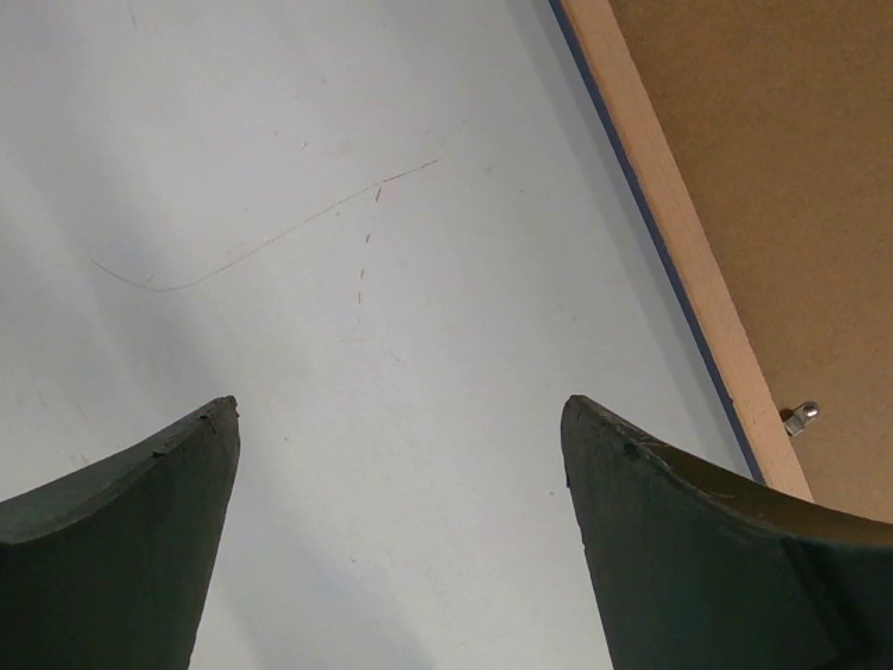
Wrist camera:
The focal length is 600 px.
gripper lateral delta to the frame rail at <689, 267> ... right 11.2 centimeters
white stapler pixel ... no white stapler visible
